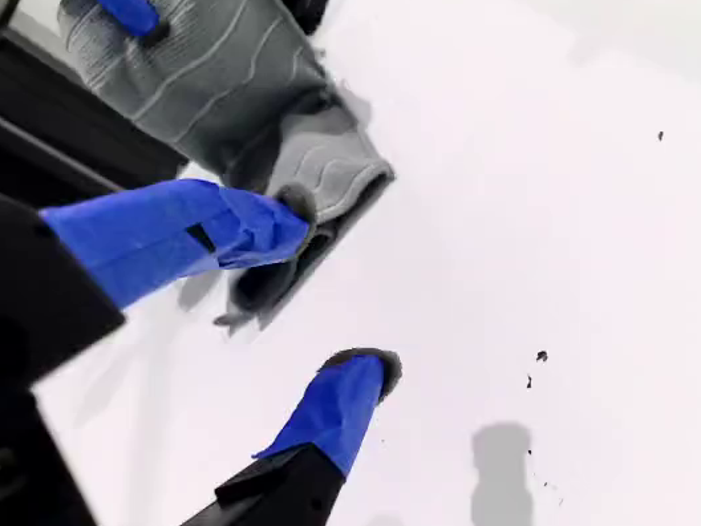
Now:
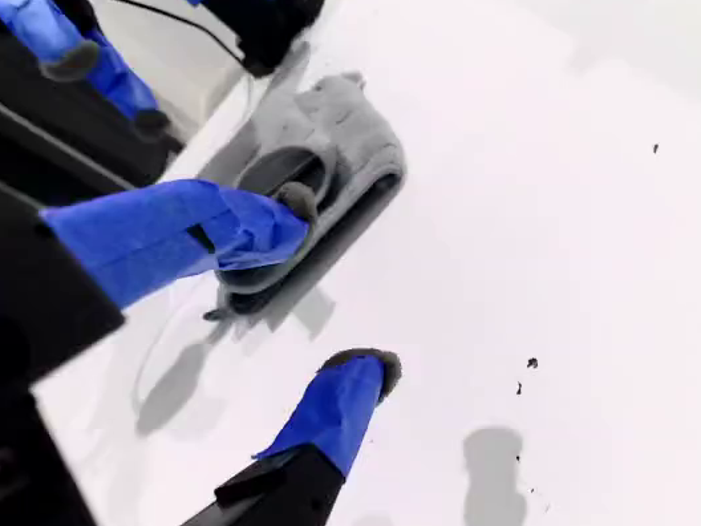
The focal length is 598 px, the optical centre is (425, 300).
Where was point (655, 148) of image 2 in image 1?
[660, 134]
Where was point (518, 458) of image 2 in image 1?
[530, 452]
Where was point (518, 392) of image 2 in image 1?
[528, 385]
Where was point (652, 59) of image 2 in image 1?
[653, 46]
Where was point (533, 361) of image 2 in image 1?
[542, 354]
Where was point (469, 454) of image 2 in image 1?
[478, 451]
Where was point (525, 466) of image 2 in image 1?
[537, 460]
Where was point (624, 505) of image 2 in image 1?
[637, 498]
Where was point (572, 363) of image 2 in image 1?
[580, 355]
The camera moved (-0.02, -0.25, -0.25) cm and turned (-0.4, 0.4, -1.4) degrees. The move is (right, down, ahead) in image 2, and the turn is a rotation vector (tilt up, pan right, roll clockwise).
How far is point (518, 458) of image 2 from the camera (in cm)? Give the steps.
In image 1: (530, 452)
Lens distortion: small
With the camera's turn undone = (530, 452) rotated by (0.4, -0.4, 1.4) degrees = (522, 450)
Parallax in y = 450 - 458 = -8 px, too small to triangulate
Depth: about 16.4 cm
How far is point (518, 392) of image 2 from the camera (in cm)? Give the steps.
In image 1: (528, 385)
Lens distortion: small
With the camera's turn undone = (528, 385) rotated by (0.4, -0.4, 1.4) degrees = (522, 383)
Parallax in y = 383 - 392 = -9 px, too small to triangulate
Depth: about 17.3 cm
